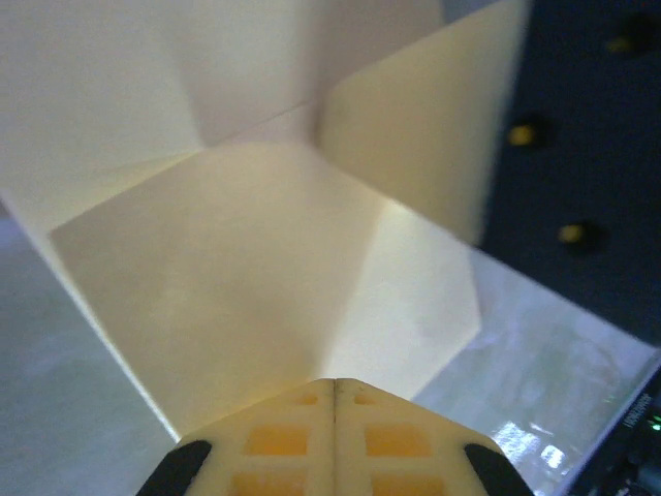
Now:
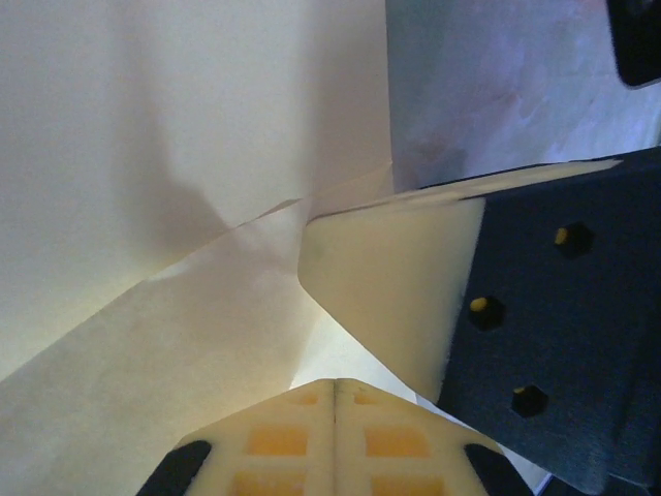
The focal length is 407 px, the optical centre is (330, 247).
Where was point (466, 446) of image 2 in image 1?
on the gripper
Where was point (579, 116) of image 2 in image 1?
hidden
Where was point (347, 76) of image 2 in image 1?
out of view
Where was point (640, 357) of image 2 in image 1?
out of view
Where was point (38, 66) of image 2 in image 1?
out of view
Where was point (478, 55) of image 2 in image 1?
out of view
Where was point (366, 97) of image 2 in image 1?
out of view
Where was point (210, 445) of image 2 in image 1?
on the gripper
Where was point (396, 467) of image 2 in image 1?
on the gripper
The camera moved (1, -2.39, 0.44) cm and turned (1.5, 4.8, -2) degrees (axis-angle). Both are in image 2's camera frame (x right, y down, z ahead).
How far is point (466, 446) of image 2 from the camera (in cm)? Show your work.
Same point in image 1: it moves with the camera, so can't triangulate
Depth by eye: about 6.3 cm
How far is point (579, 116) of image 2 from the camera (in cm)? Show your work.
Same point in image 1: hidden, so can't triangulate
Depth by eye: about 17.7 cm
